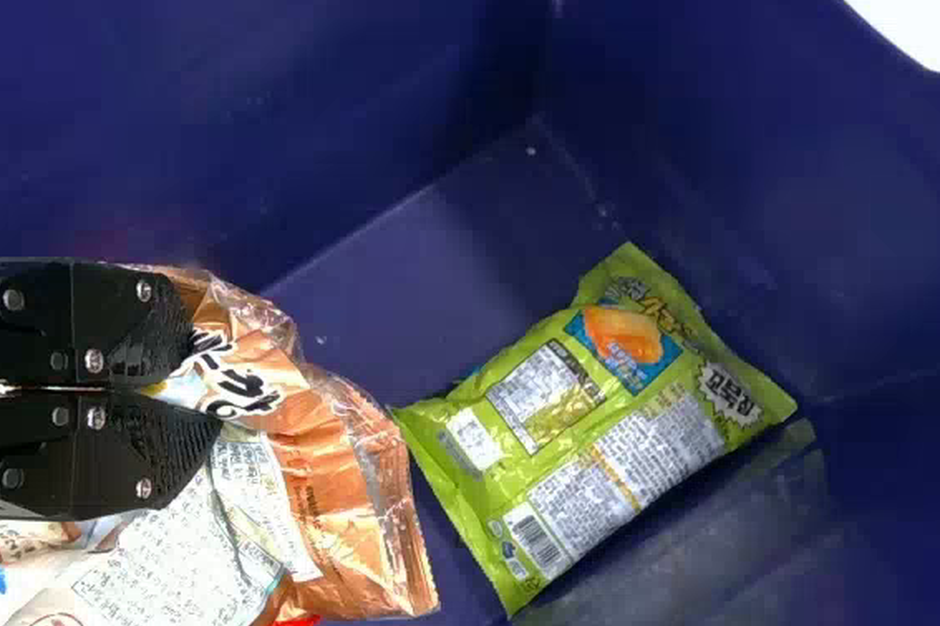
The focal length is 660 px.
Question: Can you estimate how long the green snack bag is? (Unit: metres)
Answer: About 0.137 meters.

Question: Estimate the green snack bag's real width, not how big it looks in the image. (Unit: metres)
Answer: About 0.084 meters.

Question: Give the depth of the green snack bag relative to the camera. (Unit: metres)
Answer: About 0.259 meters.

